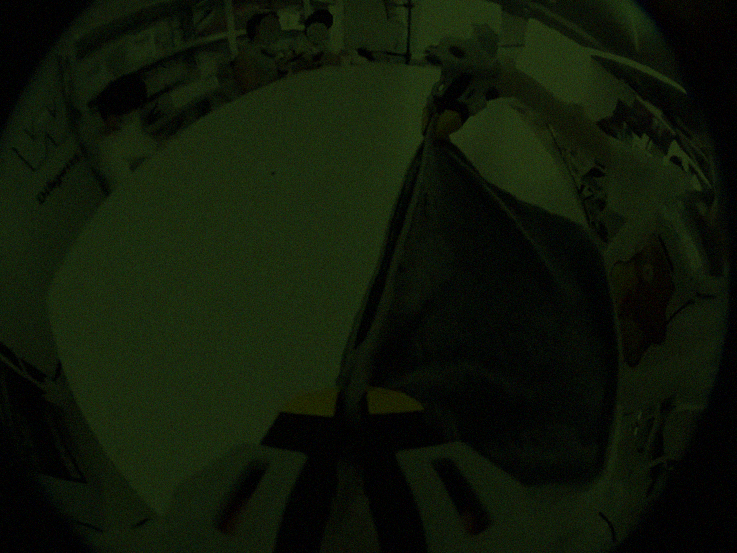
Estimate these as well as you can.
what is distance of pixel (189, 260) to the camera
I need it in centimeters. The camera is 25.4 centimetres from pixel (189, 260).
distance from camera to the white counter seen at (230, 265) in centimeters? It's roughly 25.1 centimetres from the lens.
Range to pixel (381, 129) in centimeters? About 45.6 centimetres.
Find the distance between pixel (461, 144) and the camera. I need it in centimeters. About 44.2 centimetres from the camera.
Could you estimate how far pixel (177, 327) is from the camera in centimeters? It's roughly 20.6 centimetres from the lens.
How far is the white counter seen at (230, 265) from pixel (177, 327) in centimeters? About 9.7 centimetres, straight-line.
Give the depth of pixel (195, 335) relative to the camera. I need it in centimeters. It's about 20.3 centimetres away.
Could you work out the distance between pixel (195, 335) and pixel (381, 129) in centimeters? Around 50.7 centimetres.
